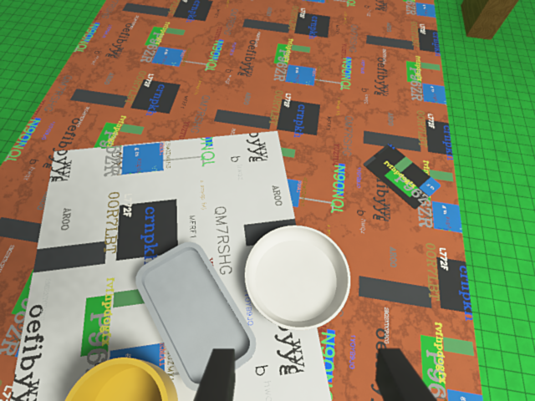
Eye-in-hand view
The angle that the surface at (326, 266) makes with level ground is 0°.
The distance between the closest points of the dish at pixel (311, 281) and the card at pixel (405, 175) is 12 centimetres.
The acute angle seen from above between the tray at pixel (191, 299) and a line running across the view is 56°.
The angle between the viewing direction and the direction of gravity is 28°.
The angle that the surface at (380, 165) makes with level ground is 0°.
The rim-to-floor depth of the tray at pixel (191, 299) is 1 centimetre.
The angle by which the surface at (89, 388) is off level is 89°.
